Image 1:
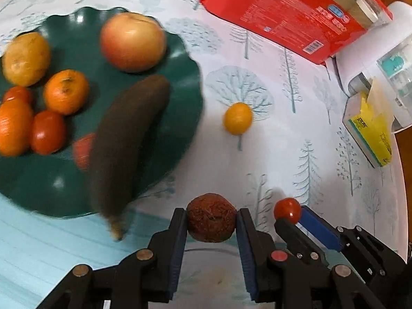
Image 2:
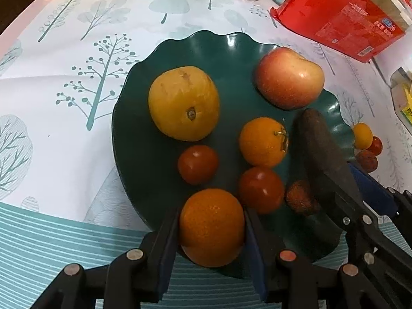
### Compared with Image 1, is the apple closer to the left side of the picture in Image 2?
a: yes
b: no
b

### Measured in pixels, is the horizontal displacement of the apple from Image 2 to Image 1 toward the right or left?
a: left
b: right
a

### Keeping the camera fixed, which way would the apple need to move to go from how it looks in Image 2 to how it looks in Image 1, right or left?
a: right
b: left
b

